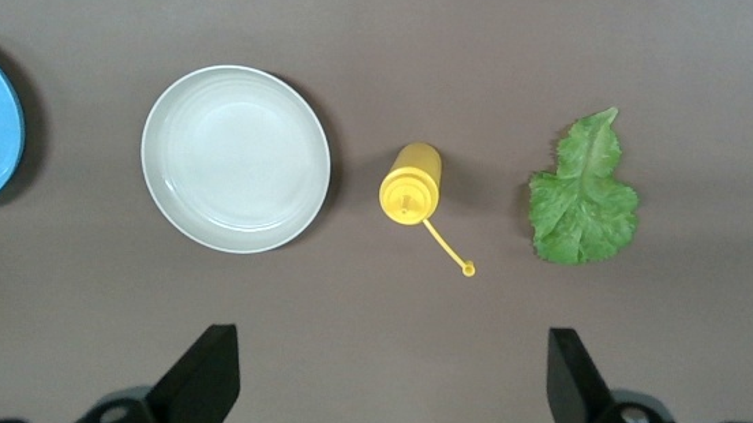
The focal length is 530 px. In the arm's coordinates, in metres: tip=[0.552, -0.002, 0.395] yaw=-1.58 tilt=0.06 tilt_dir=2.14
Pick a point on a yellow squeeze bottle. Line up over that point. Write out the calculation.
Yellow squeeze bottle: at (409, 187)
Where the gripper would land: (437, 153)
Gap right in the image ≈ -0.017 m
Gap up in the image ≈ -0.007 m
Image right, in the arm's axes = (cos(yaw), sin(yaw)) = (cos(-1.58), sin(-1.58)) = (-0.009, -1.000)
Image up, in the arm's axes = (-sin(yaw), cos(yaw)) = (1.000, -0.009)
Move = gap right * image right + gap up * image up = -0.017 * (-0.009, -1.000) + (-0.007) * (1.000, -0.009) = (-0.007, 0.017) m
New position = tip + move = (0.552, -0.002) + (-0.007, 0.017) = (0.545, 0.015) m
Length of the move = sqrt((-0.007)^2 + 0.017^2) = 0.018 m
Lined up before the move (within 0.02 m)? 0.018 < 0.02, so yes
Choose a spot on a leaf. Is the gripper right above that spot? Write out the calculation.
Leaf: at (583, 217)
Where the gripper would land: (437, 153)
Gap right in the image ≈ 0.150 m
Gap up in the image ≈ -0.069 m
Image right, in the arm's axes = (cos(yaw), sin(yaw)) = (cos(-1.58), sin(-1.58)) = (-0.009, -1.000)
Image up, in the arm's axes = (-sin(yaw), cos(yaw)) = (1.000, -0.009)
Move = gap right * image right + gap up * image up = 0.150 * (-0.009, -1.000) + (-0.069) * (1.000, -0.009) = (-0.070, -0.149) m
New position = tip + move = (0.552, -0.002) + (-0.070, -0.149) = (0.482, -0.151) m
Length of the move = sqrt((-0.070)^2 + (-0.149)^2) = 0.165 m
Lined up (within 0.02 m)? 0.165 >= 0.02, so no
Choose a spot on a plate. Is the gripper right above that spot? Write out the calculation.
Plate: at (233, 142)
Where the gripper would land: (437, 153)
Gap right in the image ≈ -0.217 m
Gap up in the image ≈ 0.008 m
Image right, in the arm's axes = (cos(yaw), sin(yaw)) = (cos(-1.58), sin(-1.58)) = (-0.009, -1.000)
Image up, in the arm's axes = (-sin(yaw), cos(yaw)) = (1.000, -0.009)
Move = gap right * image right + gap up * image up = -0.217 * (-0.009, -1.000) + 0.008 * (1.000, -0.009) = (0.010, 0.217) m
New position = tip + move = (0.552, -0.002) + (0.010, 0.217) = (0.562, 0.215) m
Length of the move = sqrt(0.010^2 + 0.217^2) = 0.217 m
Lined up (within 0.02 m)? 0.217 >= 0.02, so no
